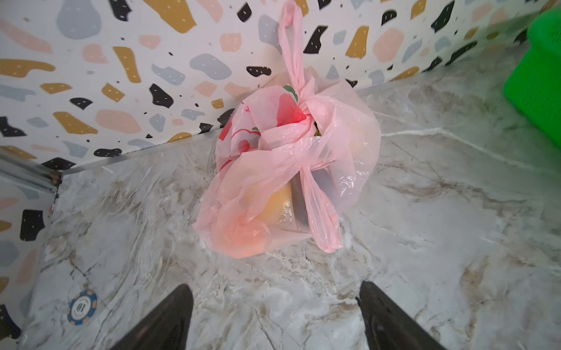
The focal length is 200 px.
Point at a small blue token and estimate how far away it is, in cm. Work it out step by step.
Pixel: (84, 303)
Endpoints: (73, 298), (91, 317)
Span in the image = √((91 - 73)² + (317 - 298)²) = 26 px
Physical span ≈ 3.9 cm
Depth = focal length × physical span / span in the image = 200 × 3.9 / 26 = 30.0 cm
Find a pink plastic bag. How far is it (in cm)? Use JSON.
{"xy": [291, 178], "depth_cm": 25.7}
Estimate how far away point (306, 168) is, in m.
0.238
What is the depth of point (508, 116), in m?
0.340
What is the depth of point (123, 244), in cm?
31.4
